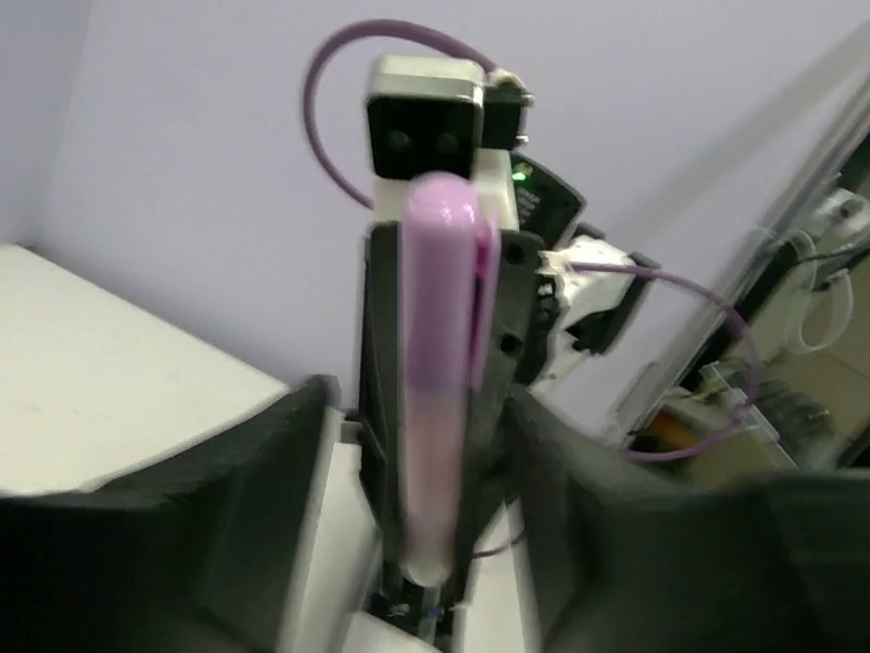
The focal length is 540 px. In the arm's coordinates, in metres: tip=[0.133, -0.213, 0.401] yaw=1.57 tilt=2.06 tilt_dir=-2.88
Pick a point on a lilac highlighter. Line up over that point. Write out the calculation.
Lilac highlighter: pixel (449, 252)
Going straight down, the gripper lands: below the picture
Error right in the picture ≈ -0.011 m
Error up in the picture ≈ -0.030 m (as if seen from straight overhead; perspective puts the point's pixel above the landing spot)
Picture right, in the arm's axes = (cos(yaw), sin(yaw)) = (cos(1.57), sin(1.57)) = (0.001, 1.000)
Picture up, in the arm's axes = (-sin(yaw), cos(yaw)) = (-1.000, 0.001)
Move = error right · picture right + error up · picture up = -0.011 · (0.001, 1.000) + (-0.030) · (-1.000, 0.001) = (0.030, -0.011) m
Target = tip + move = (0.133, -0.213) + (0.030, -0.011) = (0.163, -0.224) m
Distance to move = √(0.030² + (-0.011)²) = 0.032 m
Lined up before moving (within 0.02 m)? 0.032 ≥ 0.02, so no
